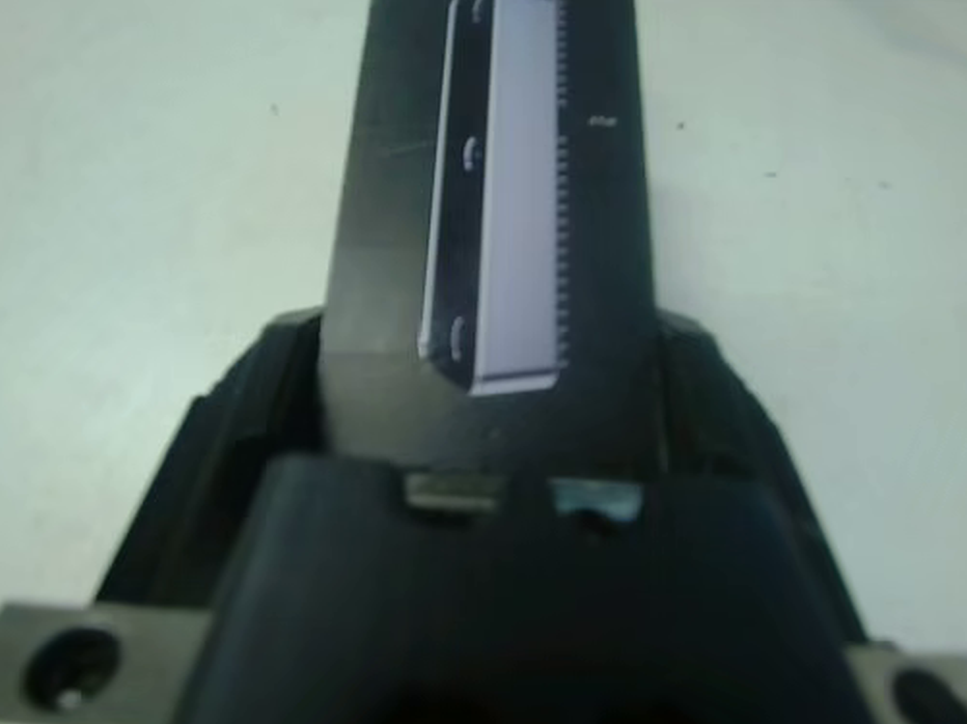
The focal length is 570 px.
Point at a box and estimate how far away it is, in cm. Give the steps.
Position in the image: (489, 333)
Endpoints: (343, 202), (648, 214)
Span in the image = √((648 - 343)² + (214 - 202)²) = 305 px
Actual span ≈ 5.4 cm
Distance = focal length · actual span / span in the image = 570 · 5.4 / 305 = 10.1 cm
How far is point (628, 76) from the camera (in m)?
0.111
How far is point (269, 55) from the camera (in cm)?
17.8
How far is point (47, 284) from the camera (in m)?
0.140
